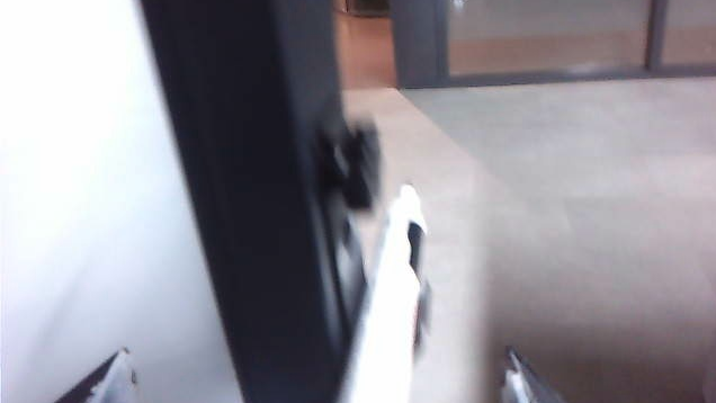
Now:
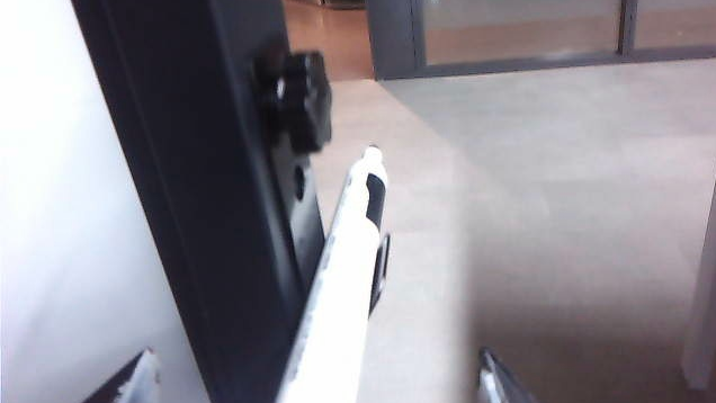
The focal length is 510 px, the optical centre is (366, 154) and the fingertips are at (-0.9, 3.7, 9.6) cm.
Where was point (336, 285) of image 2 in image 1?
[379, 338]
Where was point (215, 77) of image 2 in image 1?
[281, 143]
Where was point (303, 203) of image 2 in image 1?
[348, 251]
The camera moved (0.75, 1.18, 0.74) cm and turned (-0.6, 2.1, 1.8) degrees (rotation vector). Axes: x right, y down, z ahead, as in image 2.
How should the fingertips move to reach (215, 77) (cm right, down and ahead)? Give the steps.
Match in image 1: (281, 143)
Lens distortion: small
With the camera's turn undone = (281, 143) rotated by (0.6, -2.1, -1.8) degrees = (261, 141)
Parallax in y = 141 - 77 = 64 px
Pixels from centre = 141 - 154 = -13 px
Depth = (focal length × move down - pixels from centre × move ahead) / parallax = (510 × 1.18 - (-13) × 0.74) / 64 = (601.8 - (-9.62)) / 64 = 611.42 / 64 = 9.6 cm
Right of the camera = (x - centre x) × depth / focal length = (215 - 366) × 9.6 / 510 = -2.8 cm
Down from the camera = (y - centre y) × depth / focal length = (77 - 154) × 9.6 / 510 = -1.4 cm
From the fingertips = (right, down, depth) - fingertips = (-2.8, -1.4, 9.6) - (-0.9, 3.7, 9.6) = (-1.9, -5.1, 0.0) cm
Between the fingers? no
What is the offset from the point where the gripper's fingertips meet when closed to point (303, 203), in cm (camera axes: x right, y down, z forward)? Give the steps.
Match in image 1: (348, 251)
Lens distortion: small
With the camera's turn undone = (348, 251) rotated by (0.6, -2.1, -1.8) degrees = (332, 246)
Parallax in y = 246 - 203 = 43 px
Pixels from centre = 246 - 154 = 92 px
Depth = (focal length × move down - pixels from centre × move ahead) / parallax = (510 × 1.18 - 92 × 0.74) / 43 = (601.8 - 68.08) / 43 = 533.72 / 43 = 12.4 cm
Right of the camera = (x - centre x) × depth / focal length = (303 - 366) × 12.4 / 510 = -1.5 cm
Down from the camera = (y - centre y) × depth / focal length = (203 - 154) × 12.4 / 510 = 1.2 cm
From the fingertips = (right, down, depth) - fingertips = (-1.5, 1.2, 12.4) - (-0.9, 3.7, 9.6) = (-0.6, -2.5, 2.8) cm
Between the fingers? no
